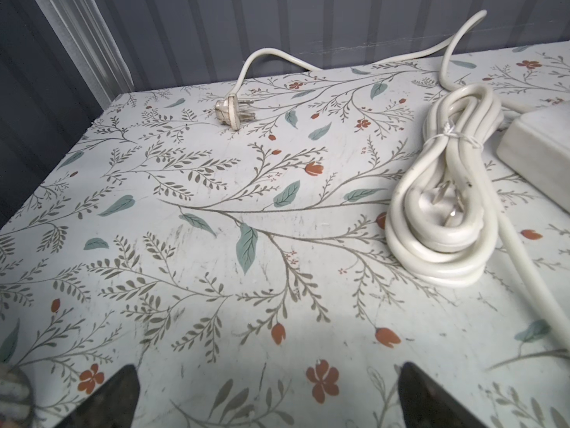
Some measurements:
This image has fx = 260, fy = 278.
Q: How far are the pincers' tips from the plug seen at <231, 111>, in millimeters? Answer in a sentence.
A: From the fingertips, the distance to the plug seen at <231, 111> comes to 226 millimeters.
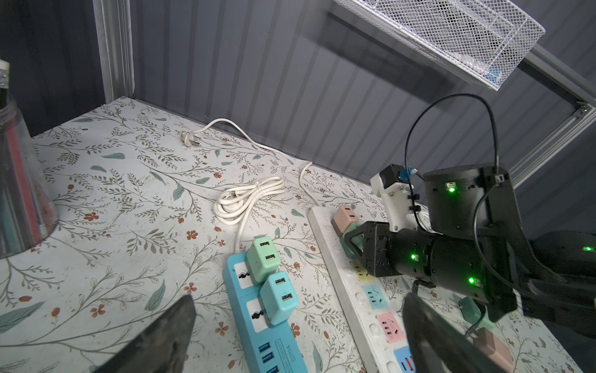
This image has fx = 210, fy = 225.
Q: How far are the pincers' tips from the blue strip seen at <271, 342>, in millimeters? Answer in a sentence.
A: From the fingertips, the distance to the blue strip seen at <271, 342> comes to 181 millimeters.
